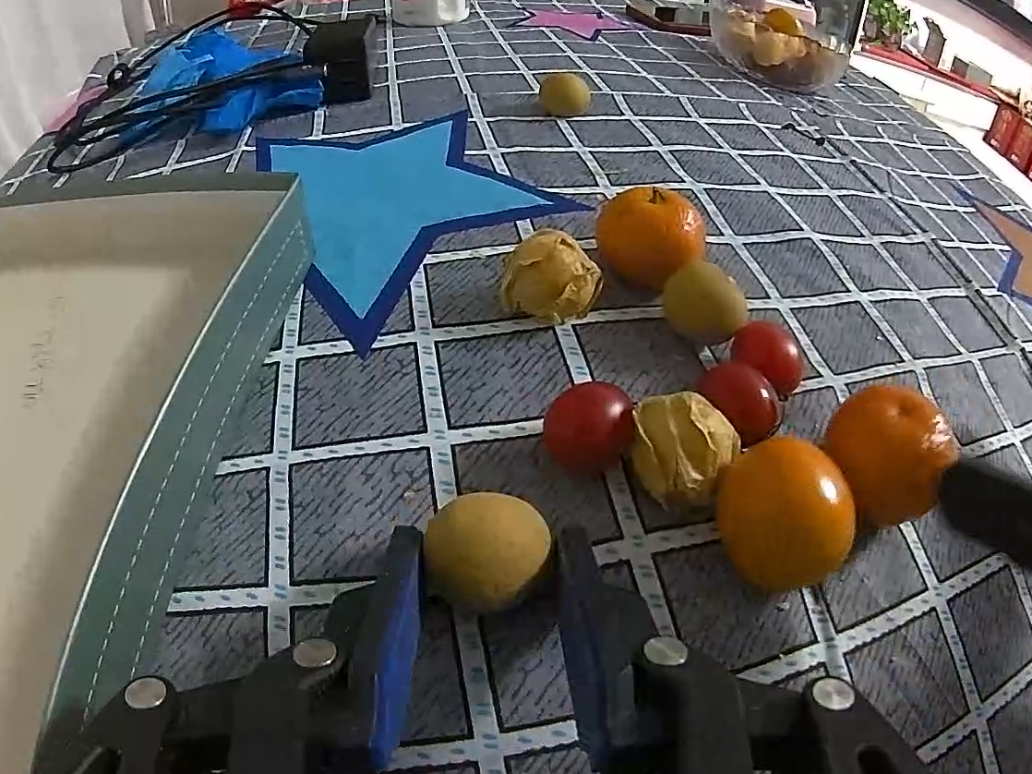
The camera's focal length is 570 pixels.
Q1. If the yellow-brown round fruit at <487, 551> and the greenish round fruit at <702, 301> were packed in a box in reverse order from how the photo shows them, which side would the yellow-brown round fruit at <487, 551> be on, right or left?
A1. right

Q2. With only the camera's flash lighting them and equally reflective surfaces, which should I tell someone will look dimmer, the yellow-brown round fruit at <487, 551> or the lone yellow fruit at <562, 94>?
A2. the lone yellow fruit

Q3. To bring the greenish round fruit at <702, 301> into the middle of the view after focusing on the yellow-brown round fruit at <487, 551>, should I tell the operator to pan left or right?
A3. right

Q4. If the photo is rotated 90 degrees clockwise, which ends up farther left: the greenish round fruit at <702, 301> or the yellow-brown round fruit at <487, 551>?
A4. the yellow-brown round fruit

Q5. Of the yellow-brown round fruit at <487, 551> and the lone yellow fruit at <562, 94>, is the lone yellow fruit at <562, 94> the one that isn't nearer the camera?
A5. yes

